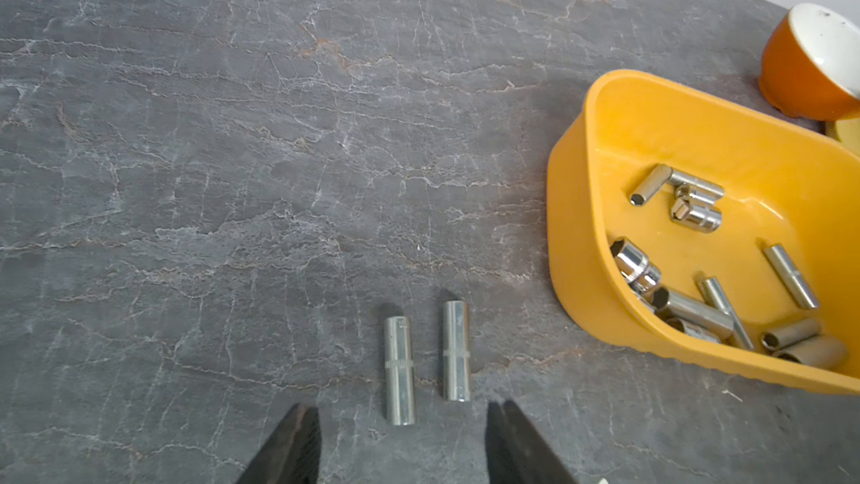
[request] What is the forward (approach-axis) distance from the jaw tips to the thin socket at (400, 344)? A rough figure will do.
[reply] 9 cm
